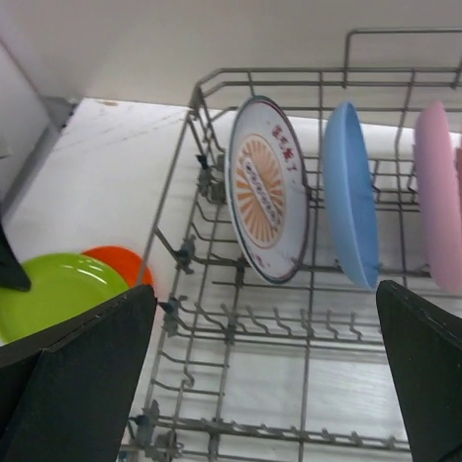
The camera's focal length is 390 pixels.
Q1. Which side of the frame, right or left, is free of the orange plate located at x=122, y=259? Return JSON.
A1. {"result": "right"}

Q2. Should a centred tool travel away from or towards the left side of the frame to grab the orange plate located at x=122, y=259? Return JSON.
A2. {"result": "towards"}

